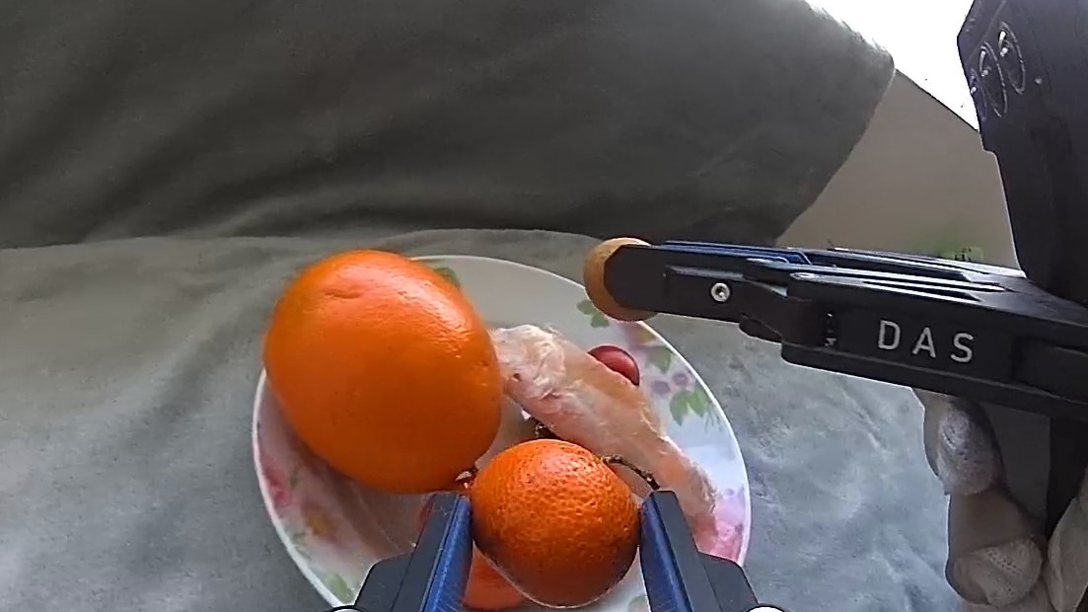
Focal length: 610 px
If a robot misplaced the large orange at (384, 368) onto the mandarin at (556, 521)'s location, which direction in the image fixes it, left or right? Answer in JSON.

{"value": "left"}

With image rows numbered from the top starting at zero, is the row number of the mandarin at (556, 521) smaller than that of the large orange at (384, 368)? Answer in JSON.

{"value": "no"}

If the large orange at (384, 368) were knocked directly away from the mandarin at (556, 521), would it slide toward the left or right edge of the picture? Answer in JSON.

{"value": "left"}

